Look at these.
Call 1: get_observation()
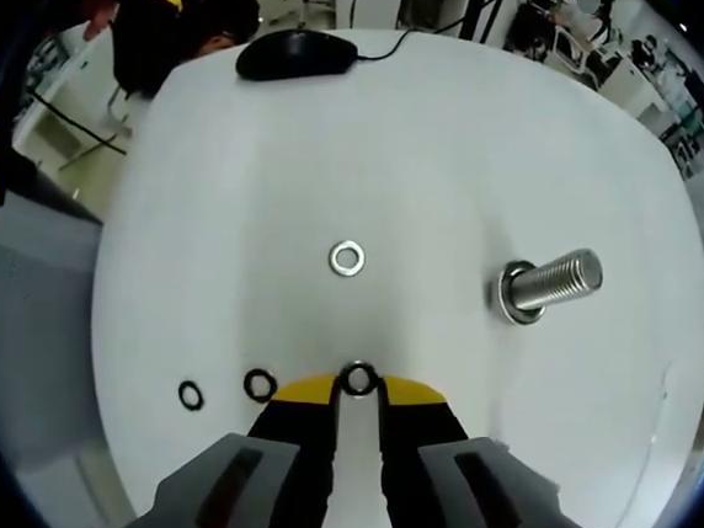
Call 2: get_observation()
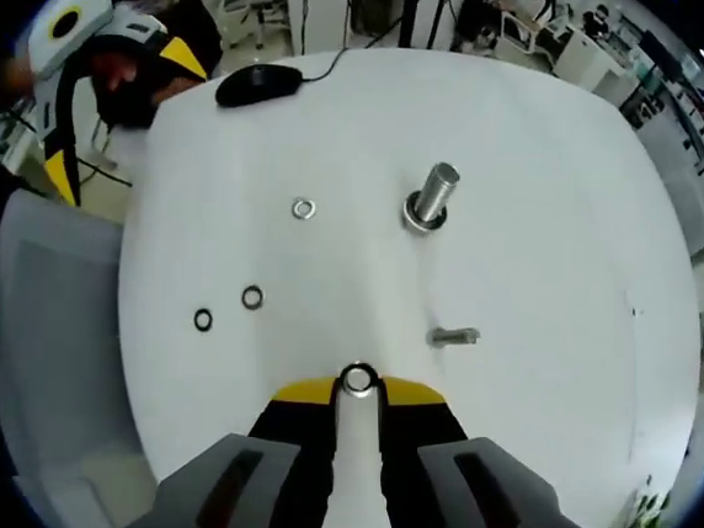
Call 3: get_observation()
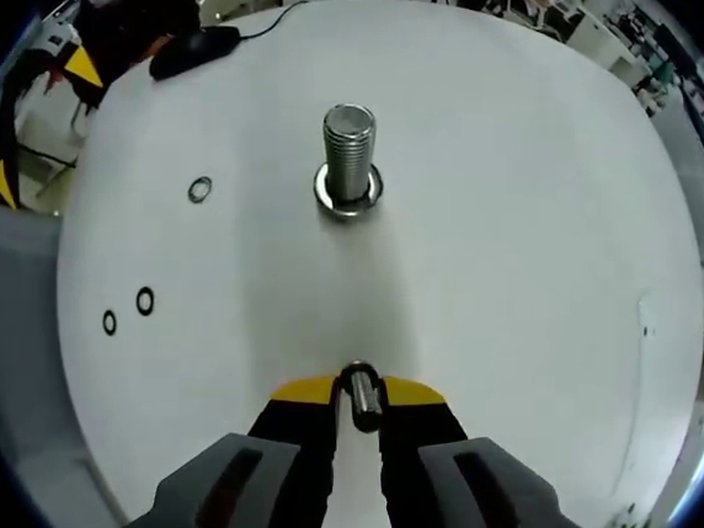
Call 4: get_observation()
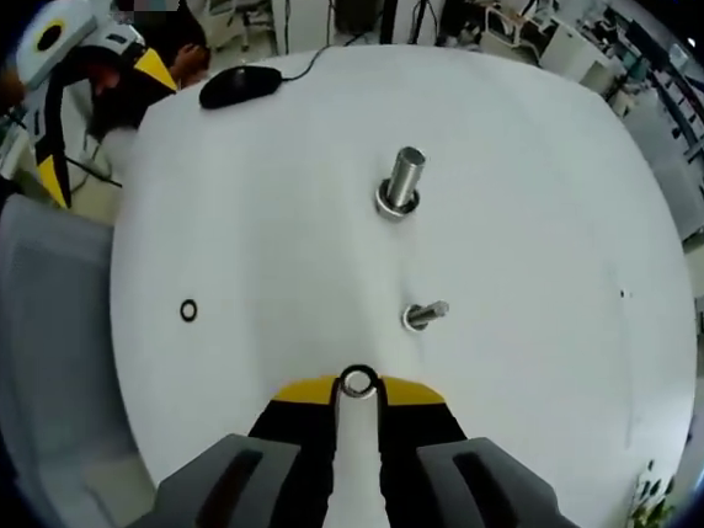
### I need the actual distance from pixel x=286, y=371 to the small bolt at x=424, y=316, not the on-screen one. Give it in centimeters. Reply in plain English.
approx 10.4 cm

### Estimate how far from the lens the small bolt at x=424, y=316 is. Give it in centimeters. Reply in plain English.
The camera is 14.7 cm from the small bolt at x=424, y=316.

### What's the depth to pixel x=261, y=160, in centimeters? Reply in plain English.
Pixel x=261, y=160 sits about 22.6 cm away.

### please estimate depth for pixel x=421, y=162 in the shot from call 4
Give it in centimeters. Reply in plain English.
15.5 cm, roughly.

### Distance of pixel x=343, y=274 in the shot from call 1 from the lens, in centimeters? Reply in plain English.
About 13.2 cm from the camera.

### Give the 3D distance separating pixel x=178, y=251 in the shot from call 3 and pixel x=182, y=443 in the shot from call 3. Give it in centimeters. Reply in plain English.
Roughly 12.8 cm in a straight line.

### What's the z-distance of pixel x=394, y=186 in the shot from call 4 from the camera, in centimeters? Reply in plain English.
That's 17.8 cm.

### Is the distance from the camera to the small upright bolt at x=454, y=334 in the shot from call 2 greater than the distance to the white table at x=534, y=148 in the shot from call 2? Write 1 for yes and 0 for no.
0

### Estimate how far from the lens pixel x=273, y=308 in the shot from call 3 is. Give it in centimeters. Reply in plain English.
It's roughly 13.3 cm from the lens.

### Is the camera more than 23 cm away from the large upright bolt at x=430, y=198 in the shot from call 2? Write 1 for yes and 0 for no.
0

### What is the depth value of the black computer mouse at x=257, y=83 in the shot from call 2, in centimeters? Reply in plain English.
That's 23.3 cm.

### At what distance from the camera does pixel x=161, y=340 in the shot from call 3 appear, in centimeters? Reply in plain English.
12.7 cm or so.

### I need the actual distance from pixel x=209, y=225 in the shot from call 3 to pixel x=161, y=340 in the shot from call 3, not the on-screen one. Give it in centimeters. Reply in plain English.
roughly 7.9 cm

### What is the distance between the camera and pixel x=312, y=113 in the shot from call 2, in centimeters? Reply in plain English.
24.4 cm or so.

